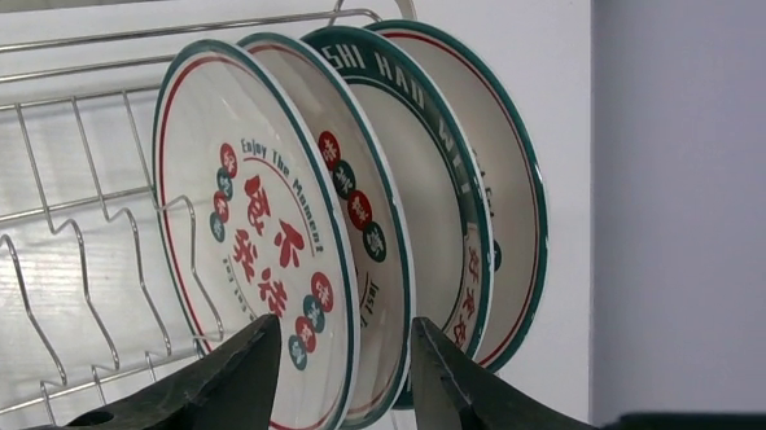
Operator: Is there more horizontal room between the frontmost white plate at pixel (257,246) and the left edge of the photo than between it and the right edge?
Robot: No
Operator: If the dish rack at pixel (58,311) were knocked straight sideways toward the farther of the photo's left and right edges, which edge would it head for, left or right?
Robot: Right
